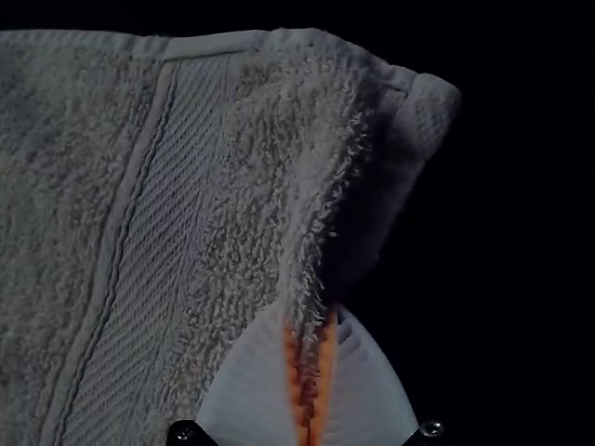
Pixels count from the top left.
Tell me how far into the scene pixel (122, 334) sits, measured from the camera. about 12.2 cm
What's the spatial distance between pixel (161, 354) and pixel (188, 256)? about 2.6 cm
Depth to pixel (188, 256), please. about 12.8 cm
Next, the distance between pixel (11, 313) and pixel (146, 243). about 4.7 cm
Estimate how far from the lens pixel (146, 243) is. about 12.8 cm
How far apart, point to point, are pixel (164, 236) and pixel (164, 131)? about 3.0 cm
